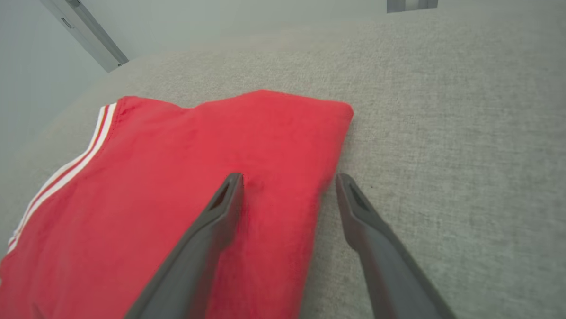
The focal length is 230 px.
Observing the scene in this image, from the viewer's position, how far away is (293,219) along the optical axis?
10.2 cm

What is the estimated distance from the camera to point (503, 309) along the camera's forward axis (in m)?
0.076

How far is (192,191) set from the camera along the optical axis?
0.402 ft

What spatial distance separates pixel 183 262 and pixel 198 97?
0.200 m

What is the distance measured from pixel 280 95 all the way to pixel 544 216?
133 mm

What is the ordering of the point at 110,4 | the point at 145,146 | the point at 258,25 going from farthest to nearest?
the point at 110,4
the point at 258,25
the point at 145,146

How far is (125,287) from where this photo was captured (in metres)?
0.101

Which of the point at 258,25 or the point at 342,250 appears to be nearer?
the point at 342,250

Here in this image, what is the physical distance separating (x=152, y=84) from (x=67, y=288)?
262mm

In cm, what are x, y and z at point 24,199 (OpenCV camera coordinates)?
(-26.4, 4.1, 22.5)

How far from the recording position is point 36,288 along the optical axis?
12.3cm

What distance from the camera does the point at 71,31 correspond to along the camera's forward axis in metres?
0.747

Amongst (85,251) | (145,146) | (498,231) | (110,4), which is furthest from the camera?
(110,4)

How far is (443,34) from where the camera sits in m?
0.185

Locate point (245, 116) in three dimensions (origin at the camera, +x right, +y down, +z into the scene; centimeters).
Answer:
(-2.3, -2.6, 14.3)

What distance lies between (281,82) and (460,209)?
0.515ft

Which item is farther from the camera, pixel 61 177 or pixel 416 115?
pixel 61 177

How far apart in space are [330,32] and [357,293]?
24.8 centimetres

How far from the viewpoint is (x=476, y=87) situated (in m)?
0.137

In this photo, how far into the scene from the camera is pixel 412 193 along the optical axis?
0.357 ft

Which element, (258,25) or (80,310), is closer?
(80,310)

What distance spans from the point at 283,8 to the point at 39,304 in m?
0.650

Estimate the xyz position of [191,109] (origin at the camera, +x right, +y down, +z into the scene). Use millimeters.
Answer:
(-67, -36, 172)
